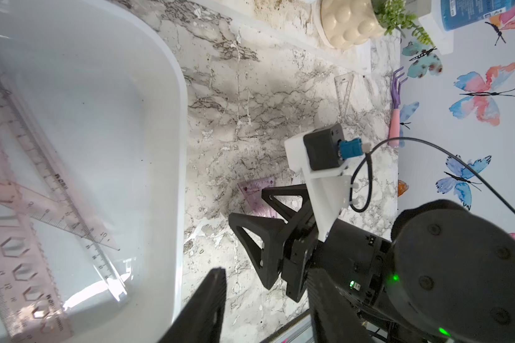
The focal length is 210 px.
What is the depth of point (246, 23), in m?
0.275
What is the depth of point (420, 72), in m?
0.652
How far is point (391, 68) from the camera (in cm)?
59.7
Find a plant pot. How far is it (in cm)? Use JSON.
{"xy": [349, 21], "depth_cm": 33.0}
